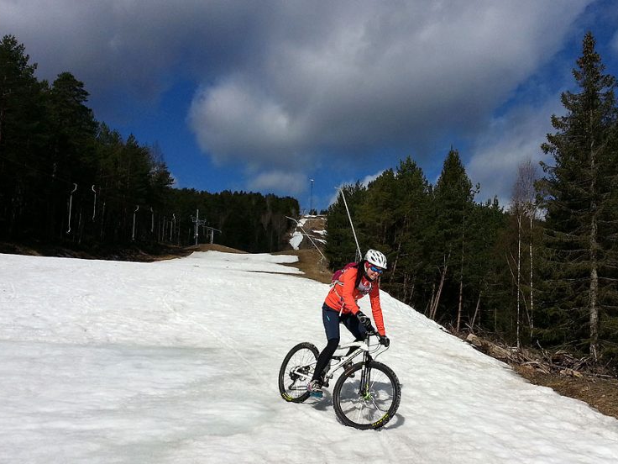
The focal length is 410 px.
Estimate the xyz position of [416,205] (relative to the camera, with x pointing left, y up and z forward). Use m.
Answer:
(-11.55, 2.82, 43.53)

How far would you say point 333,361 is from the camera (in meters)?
7.25

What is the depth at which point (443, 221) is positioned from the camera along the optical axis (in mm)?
39081

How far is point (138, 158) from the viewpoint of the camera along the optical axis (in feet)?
234

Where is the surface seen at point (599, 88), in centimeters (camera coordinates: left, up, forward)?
(-1540, 757, 2126)

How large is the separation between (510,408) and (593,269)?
562 inches

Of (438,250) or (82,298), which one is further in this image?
(438,250)

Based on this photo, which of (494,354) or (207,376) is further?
(494,354)

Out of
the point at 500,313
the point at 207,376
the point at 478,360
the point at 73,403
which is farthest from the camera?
the point at 500,313

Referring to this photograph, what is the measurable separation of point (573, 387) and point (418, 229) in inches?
1300

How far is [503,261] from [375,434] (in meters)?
31.9

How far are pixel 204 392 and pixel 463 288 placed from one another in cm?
4376

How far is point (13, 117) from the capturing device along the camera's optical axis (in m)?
37.8

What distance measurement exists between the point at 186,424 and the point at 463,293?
4642cm

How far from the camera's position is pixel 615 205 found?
62.8 ft

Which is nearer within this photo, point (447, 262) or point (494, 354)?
point (494, 354)

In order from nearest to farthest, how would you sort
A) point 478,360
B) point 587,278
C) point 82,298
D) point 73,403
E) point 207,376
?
point 73,403 < point 207,376 < point 478,360 < point 82,298 < point 587,278

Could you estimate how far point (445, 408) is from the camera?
818 centimetres

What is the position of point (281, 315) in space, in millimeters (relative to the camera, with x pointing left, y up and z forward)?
(1153, -3574, 17607)

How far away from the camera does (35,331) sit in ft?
38.9

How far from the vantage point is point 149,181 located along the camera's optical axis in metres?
73.8

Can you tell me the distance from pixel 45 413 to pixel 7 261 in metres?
19.6

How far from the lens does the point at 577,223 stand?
21651 mm
